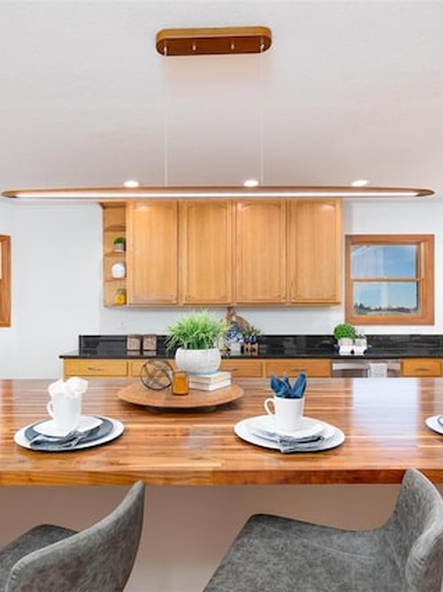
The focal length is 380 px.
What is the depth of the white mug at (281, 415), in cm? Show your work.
Edge pixels: (263, 407), (304, 407)
Actual size ~ 13.1 cm
Apparent size = 304 - 263 = 41 px
Depth = focal length * actual size / apparent size = 380 * 13.1 / 41 = 121.4 cm
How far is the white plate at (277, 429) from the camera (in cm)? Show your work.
Edge pixels: (246, 424), (326, 429)
Actual size ~ 26.9 cm
Apparent size = sqrt((326 - 246)**2 + (429 - 424)**2) = 80 px
Depth = focal length * actual size / apparent size = 380 * 26.9 / 80 = 127.8 cm
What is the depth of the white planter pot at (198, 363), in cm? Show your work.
Edge pixels: (174, 361), (221, 361)
Actual size ~ 21.6 cm
Apparent size = 221 - 174 = 47 px
Depth = focal length * actual size / apparent size = 380 * 21.6 / 47 = 174.6 cm
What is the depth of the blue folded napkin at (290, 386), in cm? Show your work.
Edge pixels: (269, 385), (307, 385)
Actual size ~ 12.1 cm
Apparent size = 307 - 269 = 38 px
Depth = focal length * actual size / apparent size = 380 * 12.1 / 38 = 121.0 cm
